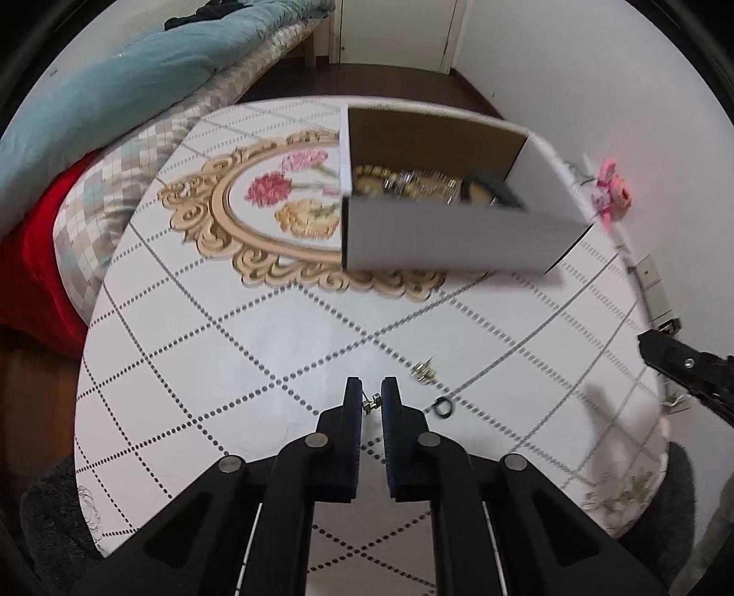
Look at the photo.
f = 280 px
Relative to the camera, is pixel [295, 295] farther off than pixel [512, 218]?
yep

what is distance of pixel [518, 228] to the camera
Estimated at 158 mm.

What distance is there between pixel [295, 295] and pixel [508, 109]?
~1580 mm

